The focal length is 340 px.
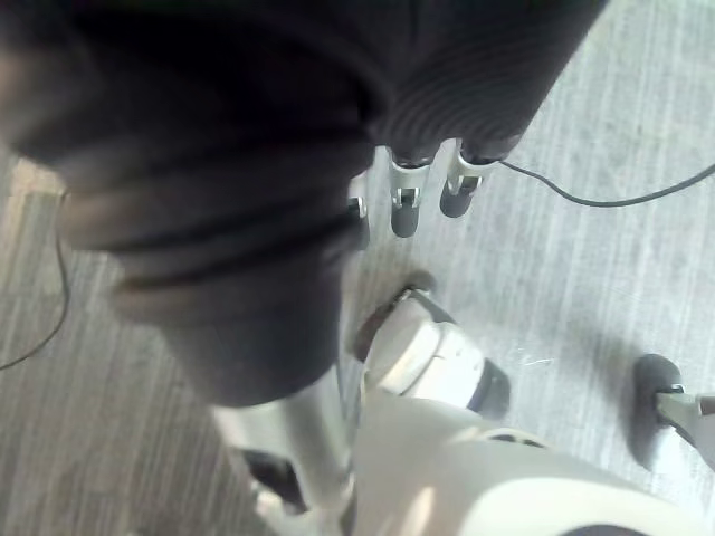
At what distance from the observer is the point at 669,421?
492mm

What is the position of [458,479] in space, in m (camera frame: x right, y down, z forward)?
(0.043, 0.076, 0.131)

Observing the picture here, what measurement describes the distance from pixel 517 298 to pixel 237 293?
58.0 cm

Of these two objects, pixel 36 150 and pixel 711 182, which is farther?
pixel 711 182

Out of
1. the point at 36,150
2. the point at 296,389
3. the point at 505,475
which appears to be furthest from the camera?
the point at 505,475

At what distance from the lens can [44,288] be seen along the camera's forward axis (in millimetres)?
585

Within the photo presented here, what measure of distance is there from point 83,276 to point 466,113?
694 mm

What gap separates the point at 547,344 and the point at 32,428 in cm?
88.1

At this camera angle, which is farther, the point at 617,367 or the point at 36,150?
the point at 617,367

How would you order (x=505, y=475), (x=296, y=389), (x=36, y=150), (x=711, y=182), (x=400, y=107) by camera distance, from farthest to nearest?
1. (x=711, y=182)
2. (x=505, y=475)
3. (x=400, y=107)
4. (x=296, y=389)
5. (x=36, y=150)

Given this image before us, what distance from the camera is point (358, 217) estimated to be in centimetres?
6.7

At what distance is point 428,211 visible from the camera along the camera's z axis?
0.564 m

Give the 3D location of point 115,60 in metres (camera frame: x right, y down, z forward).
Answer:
(-0.026, -0.025, 0.038)

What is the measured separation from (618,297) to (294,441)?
64.2 cm

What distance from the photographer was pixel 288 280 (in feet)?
0.187

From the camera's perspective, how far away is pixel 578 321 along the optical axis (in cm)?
54.2

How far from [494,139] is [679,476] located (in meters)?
0.764

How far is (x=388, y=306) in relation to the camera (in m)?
0.554

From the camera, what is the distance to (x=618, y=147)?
0.551m

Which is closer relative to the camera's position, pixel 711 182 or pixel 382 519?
pixel 382 519

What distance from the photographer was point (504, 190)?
1.841 ft

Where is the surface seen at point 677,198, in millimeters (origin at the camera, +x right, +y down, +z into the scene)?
(535, -136, 538)

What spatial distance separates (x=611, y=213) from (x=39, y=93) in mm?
694
